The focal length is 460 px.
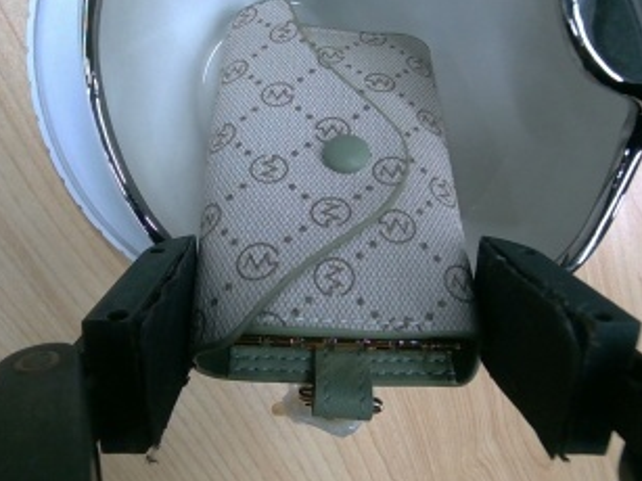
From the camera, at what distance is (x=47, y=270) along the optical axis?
157mm

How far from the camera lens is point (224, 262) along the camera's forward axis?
0.08m

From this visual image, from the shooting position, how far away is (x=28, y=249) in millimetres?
153

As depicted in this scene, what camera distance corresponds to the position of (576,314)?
69 millimetres

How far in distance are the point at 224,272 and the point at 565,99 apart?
9.4 centimetres

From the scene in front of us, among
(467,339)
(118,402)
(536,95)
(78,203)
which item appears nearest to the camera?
(118,402)

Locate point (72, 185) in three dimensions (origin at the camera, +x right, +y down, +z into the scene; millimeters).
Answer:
(-81, -18, 143)

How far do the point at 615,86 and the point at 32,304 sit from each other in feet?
0.59

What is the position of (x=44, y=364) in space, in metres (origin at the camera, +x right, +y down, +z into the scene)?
(-0.038, 0.017, 0.061)

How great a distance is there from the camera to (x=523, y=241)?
0.11 metres

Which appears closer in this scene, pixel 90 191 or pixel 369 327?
pixel 369 327

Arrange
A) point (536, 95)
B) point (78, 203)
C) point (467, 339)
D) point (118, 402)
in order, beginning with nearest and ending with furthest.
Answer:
point (118, 402) < point (467, 339) < point (536, 95) < point (78, 203)

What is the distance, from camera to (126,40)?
10.6cm

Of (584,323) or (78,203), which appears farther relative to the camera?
(78,203)

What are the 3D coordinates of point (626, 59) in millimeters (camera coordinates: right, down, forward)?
(56, -34, 86)

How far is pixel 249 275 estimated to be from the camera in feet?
0.27

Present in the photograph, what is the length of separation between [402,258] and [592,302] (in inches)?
1.22

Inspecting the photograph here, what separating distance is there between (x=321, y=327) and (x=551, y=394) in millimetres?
38

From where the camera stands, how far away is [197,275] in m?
0.09

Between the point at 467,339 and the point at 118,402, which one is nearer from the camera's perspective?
the point at 118,402

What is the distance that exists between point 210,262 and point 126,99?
4.9 centimetres

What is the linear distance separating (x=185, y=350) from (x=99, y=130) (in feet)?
0.17

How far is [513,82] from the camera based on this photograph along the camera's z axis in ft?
0.42
